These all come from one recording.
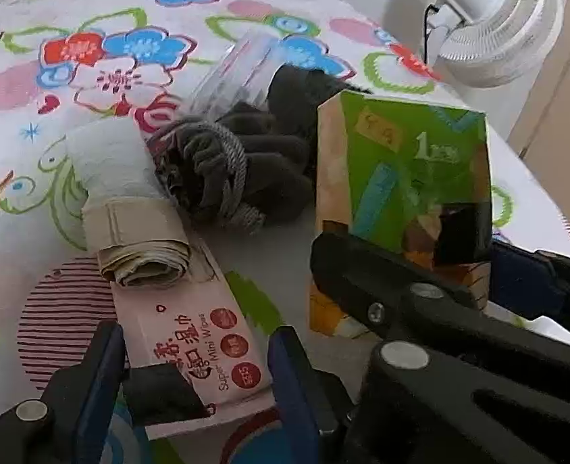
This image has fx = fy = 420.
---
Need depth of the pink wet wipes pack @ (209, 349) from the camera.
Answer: 0.123 m
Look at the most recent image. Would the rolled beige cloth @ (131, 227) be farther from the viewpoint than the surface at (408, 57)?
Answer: no
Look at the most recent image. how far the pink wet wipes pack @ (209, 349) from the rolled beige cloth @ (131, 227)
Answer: 0.049 m
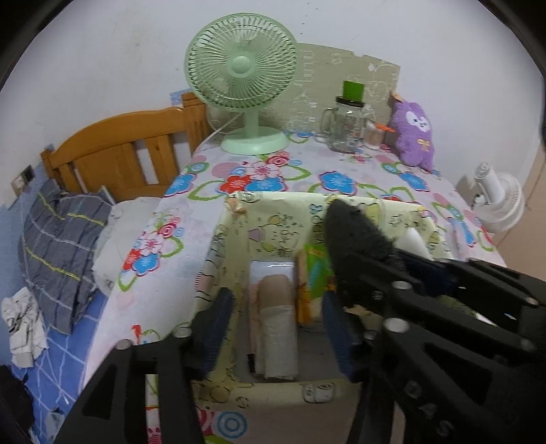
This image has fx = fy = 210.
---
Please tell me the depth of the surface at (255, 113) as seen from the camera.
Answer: 0.442 m
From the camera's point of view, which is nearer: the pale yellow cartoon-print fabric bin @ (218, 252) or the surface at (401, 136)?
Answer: the pale yellow cartoon-print fabric bin @ (218, 252)
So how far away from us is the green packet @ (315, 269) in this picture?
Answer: 0.172 m
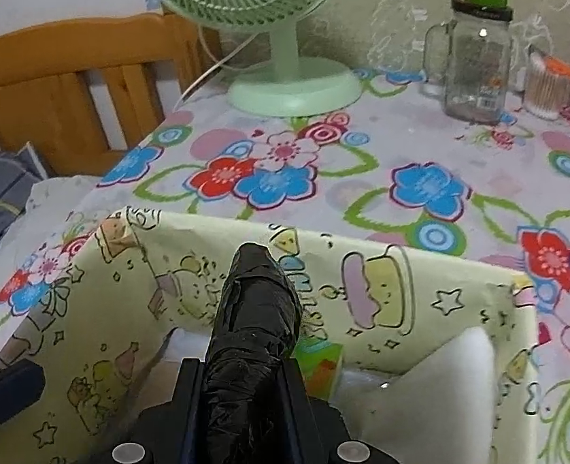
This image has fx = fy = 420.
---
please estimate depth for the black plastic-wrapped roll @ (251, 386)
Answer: 0.099 m
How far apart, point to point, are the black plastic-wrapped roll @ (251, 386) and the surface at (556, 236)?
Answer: 0.319 m
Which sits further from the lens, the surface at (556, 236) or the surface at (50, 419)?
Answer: the surface at (556, 236)
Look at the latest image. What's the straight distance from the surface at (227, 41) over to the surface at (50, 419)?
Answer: 0.618 m
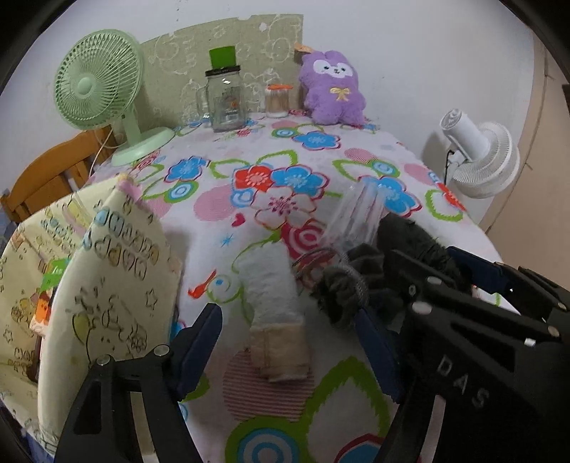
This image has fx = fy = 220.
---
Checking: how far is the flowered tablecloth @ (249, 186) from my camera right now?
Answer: 0.254 m
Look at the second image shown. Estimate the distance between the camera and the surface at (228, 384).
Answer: 0.082 m
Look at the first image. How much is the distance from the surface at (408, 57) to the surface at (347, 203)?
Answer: 0.278 m
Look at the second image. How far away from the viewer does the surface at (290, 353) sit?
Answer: 0.148 m
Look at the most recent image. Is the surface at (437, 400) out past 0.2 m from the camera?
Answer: no
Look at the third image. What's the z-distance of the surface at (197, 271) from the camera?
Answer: 0.203 m
